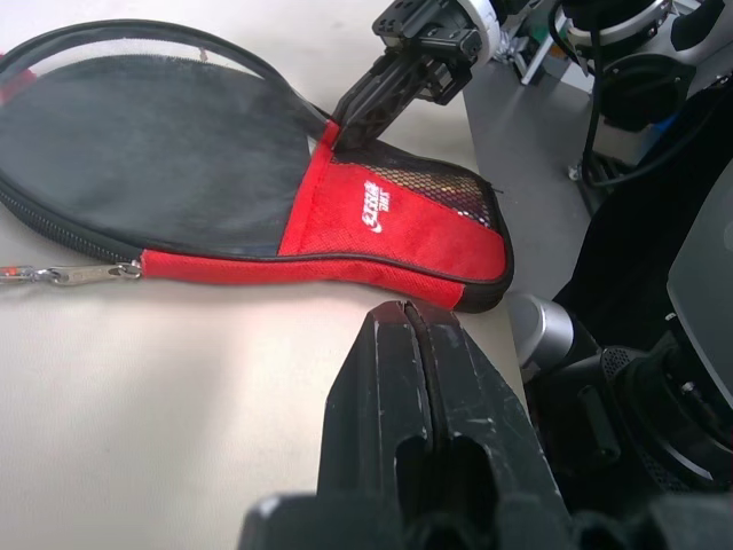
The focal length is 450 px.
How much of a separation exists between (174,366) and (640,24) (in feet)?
1.145

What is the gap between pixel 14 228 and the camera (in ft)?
0.590

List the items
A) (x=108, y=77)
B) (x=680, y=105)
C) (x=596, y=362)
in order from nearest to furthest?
1. (x=108, y=77)
2. (x=680, y=105)
3. (x=596, y=362)

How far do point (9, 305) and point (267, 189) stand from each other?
0.117m

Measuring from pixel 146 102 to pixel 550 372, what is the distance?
0.441 m

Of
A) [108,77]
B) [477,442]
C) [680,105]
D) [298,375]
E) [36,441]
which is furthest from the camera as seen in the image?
[680,105]

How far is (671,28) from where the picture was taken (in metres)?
0.297

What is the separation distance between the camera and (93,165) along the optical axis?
20.2 cm

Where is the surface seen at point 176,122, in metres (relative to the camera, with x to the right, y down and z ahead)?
(-0.100, -0.084, 0.237)

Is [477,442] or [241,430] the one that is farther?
[241,430]

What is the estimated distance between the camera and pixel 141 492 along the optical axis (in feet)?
0.468

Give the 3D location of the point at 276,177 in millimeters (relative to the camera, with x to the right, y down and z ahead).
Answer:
(-47, -54, 237)

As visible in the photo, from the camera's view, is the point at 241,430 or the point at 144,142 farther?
the point at 144,142

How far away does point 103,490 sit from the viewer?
13.9cm

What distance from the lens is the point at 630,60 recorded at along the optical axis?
1.017 ft

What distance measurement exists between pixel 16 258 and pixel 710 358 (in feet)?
1.246

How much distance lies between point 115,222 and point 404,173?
15.6 cm

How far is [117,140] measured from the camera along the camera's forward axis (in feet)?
0.707

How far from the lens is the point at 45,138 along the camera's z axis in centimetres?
20.2

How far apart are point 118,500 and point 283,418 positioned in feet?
0.194

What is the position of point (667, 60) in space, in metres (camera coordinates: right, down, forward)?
(0.201, -0.148, 0.298)

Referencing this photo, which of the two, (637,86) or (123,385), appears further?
(637,86)

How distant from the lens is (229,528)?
0.478 ft
